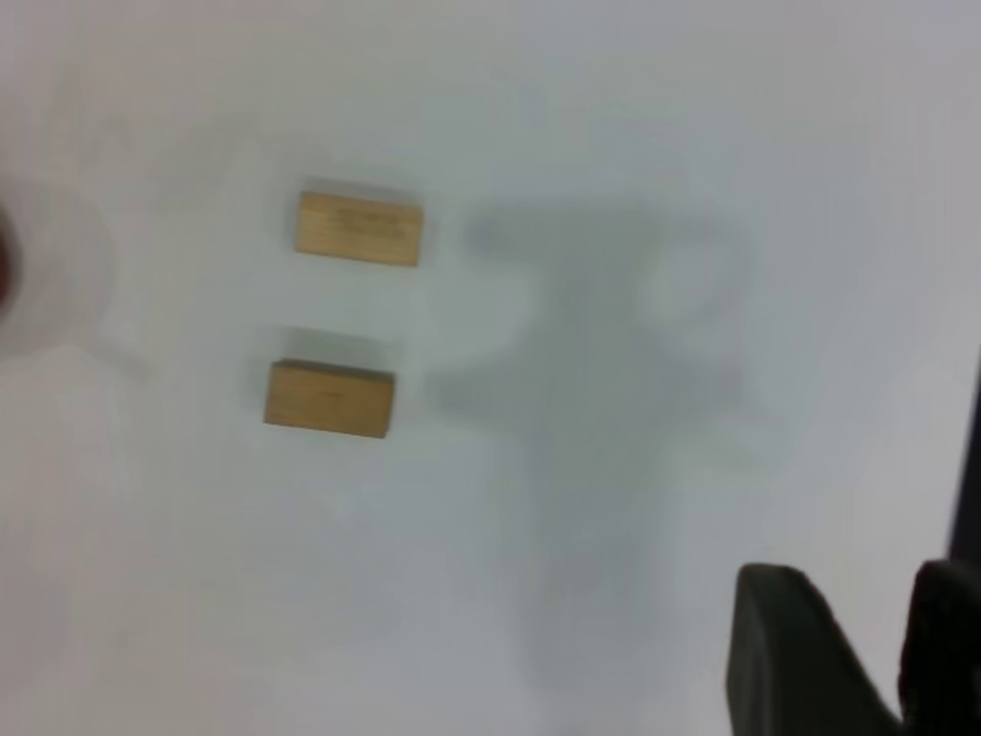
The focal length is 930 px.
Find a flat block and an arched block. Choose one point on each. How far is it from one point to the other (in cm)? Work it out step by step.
Flat block: pixel (359, 229), depth ~ 47.6 cm
Arched block: pixel (330, 399), depth ~ 46.6 cm
Difference across the image ~ 8.8 cm
Depth difference = 47.6 - 46.6 = 1.0 cm
Straight-line distance = sqrt(difference across the image**2 + depth difference**2) = sqrt(8.8**2 + 1.0**2) = 8.9 cm
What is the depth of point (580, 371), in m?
0.503
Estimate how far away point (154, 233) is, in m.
0.483
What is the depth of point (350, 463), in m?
0.498
